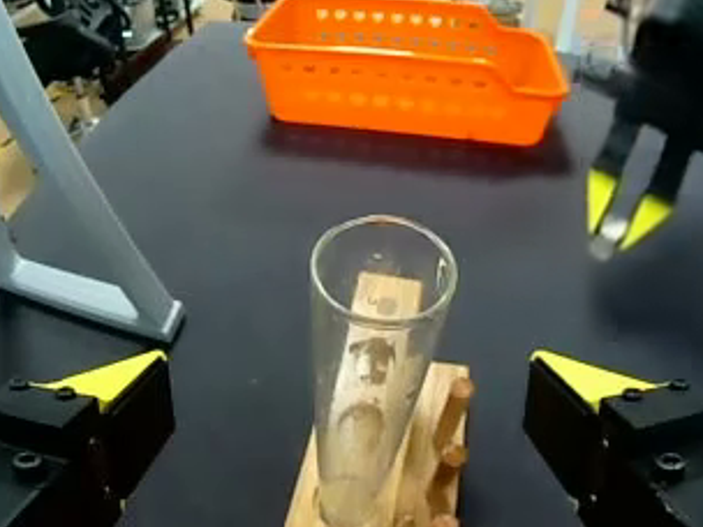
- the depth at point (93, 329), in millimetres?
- The camera is 298 mm from point (93, 329).
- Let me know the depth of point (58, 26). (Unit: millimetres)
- Around 1142 mm.
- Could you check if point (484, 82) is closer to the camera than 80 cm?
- Yes.
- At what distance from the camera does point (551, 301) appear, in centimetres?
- The camera is 31.8 cm from point (551, 301).
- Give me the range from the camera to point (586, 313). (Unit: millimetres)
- Depth: 310 mm.
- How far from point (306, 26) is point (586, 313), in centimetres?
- My estimate is 41.4 cm.
